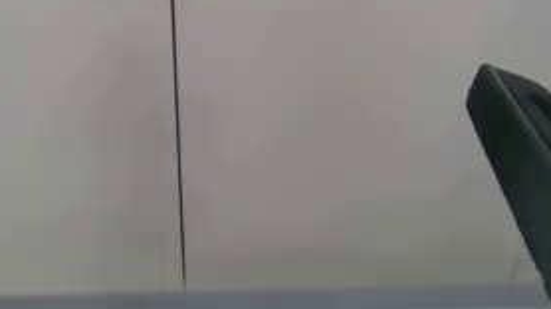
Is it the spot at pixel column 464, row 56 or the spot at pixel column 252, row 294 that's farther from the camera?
the spot at pixel column 252, row 294
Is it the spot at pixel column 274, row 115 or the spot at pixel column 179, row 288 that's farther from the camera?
the spot at pixel column 179, row 288
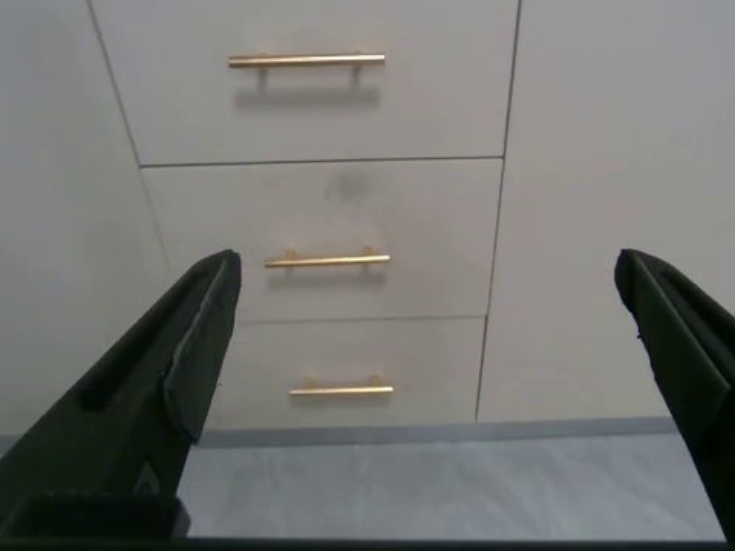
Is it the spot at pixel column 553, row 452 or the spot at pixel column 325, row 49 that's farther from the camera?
the spot at pixel column 553, row 452
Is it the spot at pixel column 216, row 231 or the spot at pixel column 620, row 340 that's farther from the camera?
the spot at pixel column 620, row 340
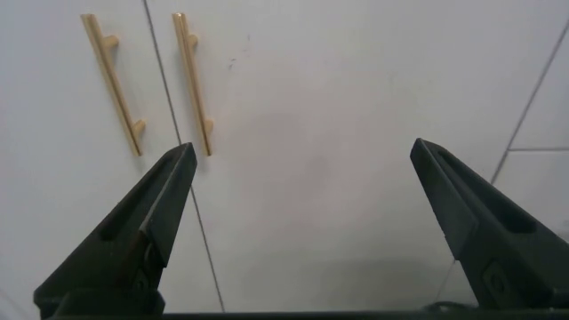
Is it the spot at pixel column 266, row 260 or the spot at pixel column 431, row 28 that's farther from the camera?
the spot at pixel column 266, row 260
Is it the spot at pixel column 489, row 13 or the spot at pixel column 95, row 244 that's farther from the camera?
the spot at pixel column 489, row 13
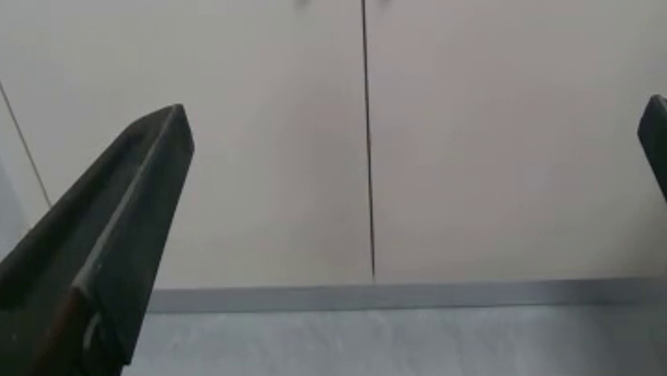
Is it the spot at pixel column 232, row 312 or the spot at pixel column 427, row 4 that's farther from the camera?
the spot at pixel column 232, row 312
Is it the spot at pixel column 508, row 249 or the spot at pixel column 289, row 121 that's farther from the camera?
the spot at pixel column 508, row 249
